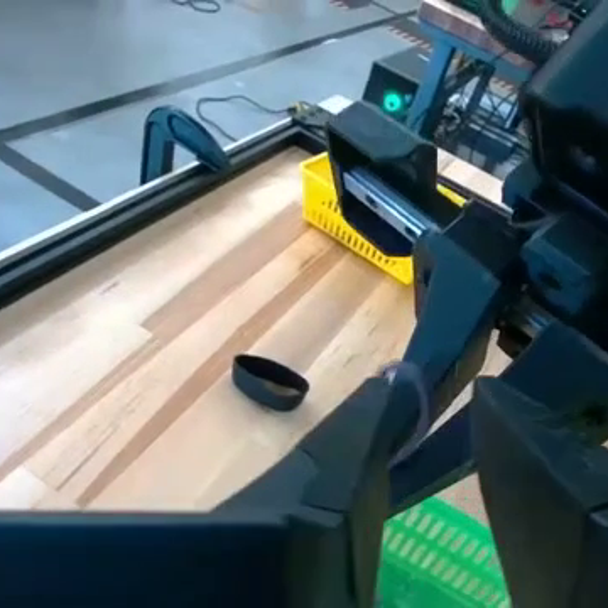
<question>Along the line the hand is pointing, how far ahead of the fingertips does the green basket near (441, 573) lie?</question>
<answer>14.4 centimeters.</answer>
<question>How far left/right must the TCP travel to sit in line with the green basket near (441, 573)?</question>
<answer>Should be 2.0 centimeters right.</answer>
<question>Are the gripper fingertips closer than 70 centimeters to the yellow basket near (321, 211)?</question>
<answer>yes</answer>
